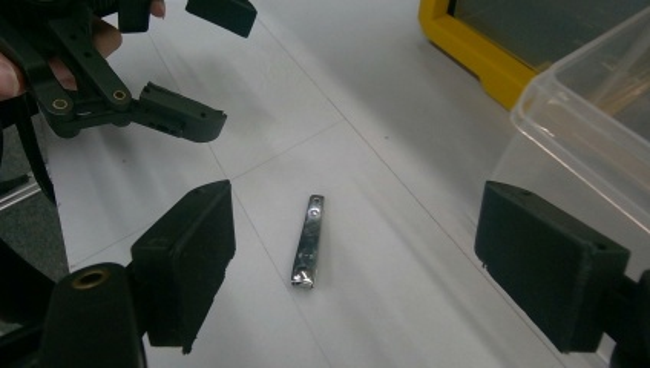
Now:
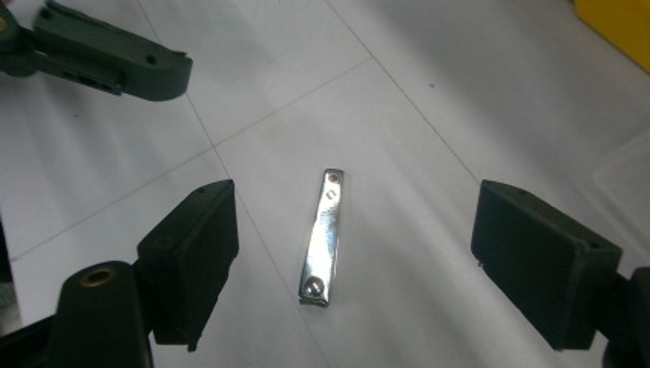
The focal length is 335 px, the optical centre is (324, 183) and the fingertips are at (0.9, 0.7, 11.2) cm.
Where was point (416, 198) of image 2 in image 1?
[376, 215]
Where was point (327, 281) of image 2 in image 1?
[312, 270]
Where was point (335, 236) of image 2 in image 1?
[317, 240]
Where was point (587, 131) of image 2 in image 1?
[495, 167]
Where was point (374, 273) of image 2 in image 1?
[347, 267]
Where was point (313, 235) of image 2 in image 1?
[301, 239]
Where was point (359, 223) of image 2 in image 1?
[336, 234]
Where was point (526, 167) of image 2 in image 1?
[454, 192]
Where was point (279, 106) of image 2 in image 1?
[278, 152]
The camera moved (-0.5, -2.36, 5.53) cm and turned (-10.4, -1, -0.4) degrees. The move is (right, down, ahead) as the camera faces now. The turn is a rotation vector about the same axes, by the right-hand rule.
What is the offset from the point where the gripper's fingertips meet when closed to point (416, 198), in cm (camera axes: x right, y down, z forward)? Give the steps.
In image 1: (376, 215)
Lens distortion: small
Without the rotation = (376, 215) rotated by (10.4, 1, 0.4) degrees = (382, 154)
Shift in y = 154 - 198 = -44 px
Pixels from centre = 154 - 183 = -29 px
Depth = (focal length * move down - pixels from centre * move ahead) / shift = (335 * (-2.36) - (-29) * 5.53) / (-44) = (-790.6 - (-160.37)) / (-44) = -630.23 / (-44) = 14.3 cm
Right of the camera = (x - centre x) * depth / focal length = (416 - 324) * 14.3 / 335 = 3.9 cm
Down from the camera = (y - centre y) * depth / focal length = (198 - 183) * 14.3 / 335 = 0.6 cm
Offset = (right, down, depth) - fingertips = (3.9, 0.6, 14.3) - (0.9, 0.7, 11.2) = (3.0, -0.1, 3.1) cm
If I closed now, would that point be between the fingertips? no
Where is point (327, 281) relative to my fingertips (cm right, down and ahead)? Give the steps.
In image 1: (312, 270)
Lens distortion: small
Without the rotation = (312, 270) rotated by (10.4, 1, 0.4) degrees = (318, 207)
Shift in y = 207 - 281 = -74 px
Pixels from centre = 207 - 183 = 24 px
Depth = (focal length * move down - pixels from centre * move ahead) / shift = (335 * (-2.36) - 24 * 5.53) / (-74) = (-790.6 - 132.72) / (-74) = -923.32 / (-74) = 12.5 cm
Right of the camera = (x - centre x) * depth / focal length = (327 - 324) * 12.5 / 335 = 0.1 cm
Down from the camera = (y - centre y) * depth / focal length = (281 - 183) * 12.5 / 335 = 3.7 cm
Offset = (right, down, depth) - fingertips = (0.1, 3.7, 12.5) - (0.9, 0.7, 11.2) = (-0.8, 3.0, 1.3) cm
If I closed now, would that point be between the fingertips? no
